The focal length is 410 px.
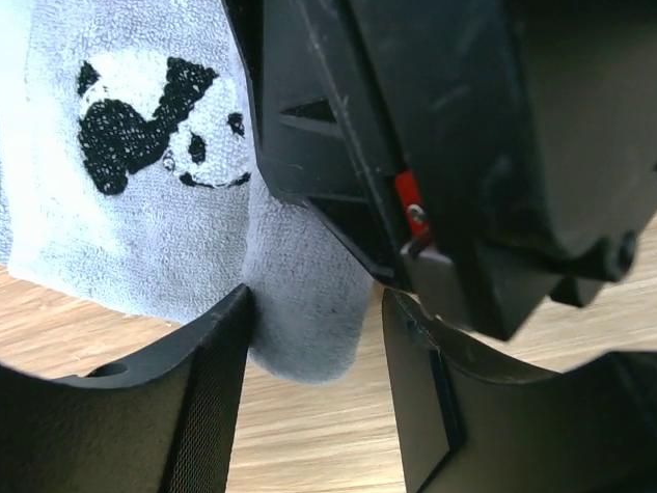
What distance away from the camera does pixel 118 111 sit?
13.8cm

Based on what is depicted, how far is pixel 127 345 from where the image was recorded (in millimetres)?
189

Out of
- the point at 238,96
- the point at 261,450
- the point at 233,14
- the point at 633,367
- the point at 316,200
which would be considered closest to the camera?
the point at 633,367

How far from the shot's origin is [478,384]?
6.3 centimetres

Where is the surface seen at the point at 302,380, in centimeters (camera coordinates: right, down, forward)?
(-0.9, 4.7, 14.1)

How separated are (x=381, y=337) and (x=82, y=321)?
0.141 metres

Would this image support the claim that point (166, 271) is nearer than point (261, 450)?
Yes

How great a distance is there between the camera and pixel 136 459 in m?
0.061

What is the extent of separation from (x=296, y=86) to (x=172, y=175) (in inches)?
3.10

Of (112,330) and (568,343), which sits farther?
(112,330)

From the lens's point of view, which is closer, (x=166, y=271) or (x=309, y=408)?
(x=166, y=271)

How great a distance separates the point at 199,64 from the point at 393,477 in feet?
0.583

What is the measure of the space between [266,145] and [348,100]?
2.64 inches

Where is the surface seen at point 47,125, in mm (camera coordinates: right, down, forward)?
(-101, -44, 146)

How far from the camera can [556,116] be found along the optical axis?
2.4 centimetres

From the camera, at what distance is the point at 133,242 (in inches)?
5.86

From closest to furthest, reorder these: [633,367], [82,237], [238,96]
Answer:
[633,367], [238,96], [82,237]

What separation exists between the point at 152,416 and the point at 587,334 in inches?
5.51

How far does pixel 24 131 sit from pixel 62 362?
11.5cm

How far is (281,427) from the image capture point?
0.591ft

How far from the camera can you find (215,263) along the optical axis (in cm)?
14.6

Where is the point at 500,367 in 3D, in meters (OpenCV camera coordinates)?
(0.033, 0.023, 0.076)

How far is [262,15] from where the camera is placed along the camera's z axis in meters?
0.074
